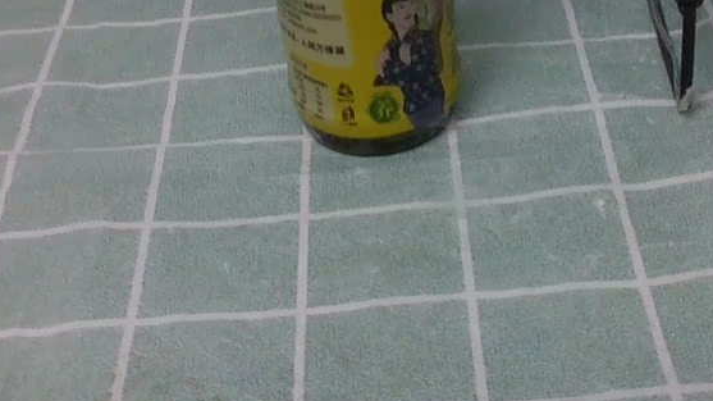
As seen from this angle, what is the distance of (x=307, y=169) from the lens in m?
0.373

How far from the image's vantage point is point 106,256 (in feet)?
1.153

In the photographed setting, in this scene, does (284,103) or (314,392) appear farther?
(284,103)

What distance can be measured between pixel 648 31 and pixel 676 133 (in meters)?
0.060

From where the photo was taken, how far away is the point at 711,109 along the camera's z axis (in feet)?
1.227

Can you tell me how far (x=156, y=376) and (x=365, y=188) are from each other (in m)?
0.091

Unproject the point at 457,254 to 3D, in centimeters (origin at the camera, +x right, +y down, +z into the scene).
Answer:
(3.0, 1.6, 33.6)

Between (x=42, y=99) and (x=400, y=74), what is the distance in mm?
139

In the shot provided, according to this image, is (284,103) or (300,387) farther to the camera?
(284,103)

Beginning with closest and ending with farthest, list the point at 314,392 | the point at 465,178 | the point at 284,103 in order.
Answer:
the point at 314,392, the point at 465,178, the point at 284,103

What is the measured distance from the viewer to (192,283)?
33.9cm

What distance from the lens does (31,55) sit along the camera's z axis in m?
0.440

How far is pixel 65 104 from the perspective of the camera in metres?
0.414

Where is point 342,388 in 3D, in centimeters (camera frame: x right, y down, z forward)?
(-0.4, 5.0, 30.3)

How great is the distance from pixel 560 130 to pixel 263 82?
0.353 ft

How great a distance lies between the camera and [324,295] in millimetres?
330

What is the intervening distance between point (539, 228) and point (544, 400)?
0.210 feet

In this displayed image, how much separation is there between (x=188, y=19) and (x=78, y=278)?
140 mm

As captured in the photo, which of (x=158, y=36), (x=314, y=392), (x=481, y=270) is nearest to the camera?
(x=314, y=392)

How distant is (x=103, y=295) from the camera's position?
0.339 m

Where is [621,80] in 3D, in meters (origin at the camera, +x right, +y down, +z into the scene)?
(0.090, -0.041, 0.391)

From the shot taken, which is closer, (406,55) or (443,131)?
(406,55)

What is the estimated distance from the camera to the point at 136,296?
1.105 feet
